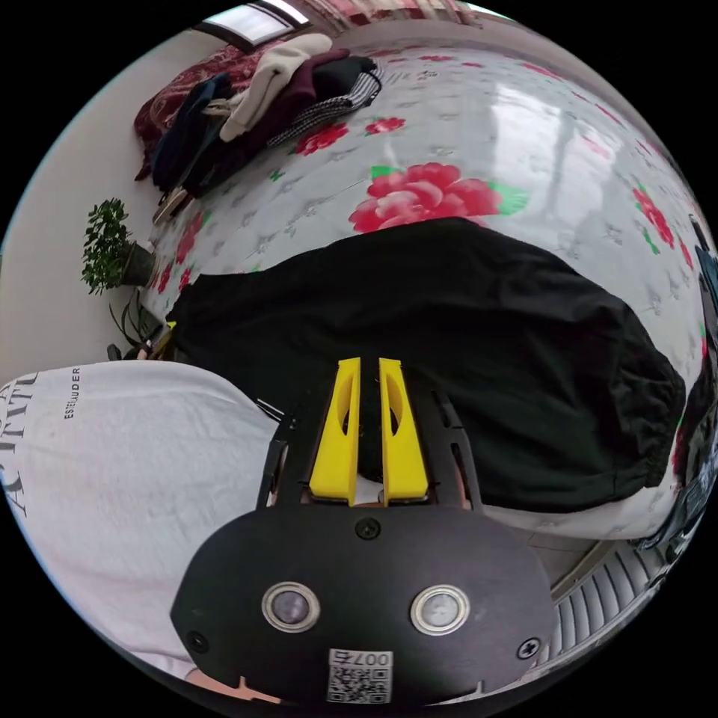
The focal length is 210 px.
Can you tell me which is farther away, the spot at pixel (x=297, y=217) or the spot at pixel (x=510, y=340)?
The spot at pixel (x=297, y=217)
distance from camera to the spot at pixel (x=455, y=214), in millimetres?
Approx. 180 millimetres
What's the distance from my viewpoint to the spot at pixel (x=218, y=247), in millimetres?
Approx. 346 millimetres
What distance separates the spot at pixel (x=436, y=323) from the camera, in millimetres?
Approx. 187 millimetres
